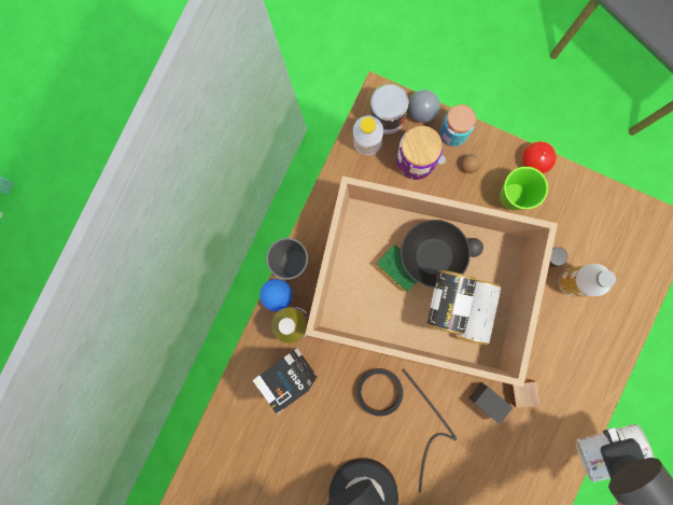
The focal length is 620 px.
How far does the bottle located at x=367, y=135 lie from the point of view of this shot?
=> Its depth is about 1.22 m.
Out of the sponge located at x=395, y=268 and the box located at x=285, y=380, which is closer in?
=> The closer one is the box.
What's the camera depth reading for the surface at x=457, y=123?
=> 1.21 m from the camera.
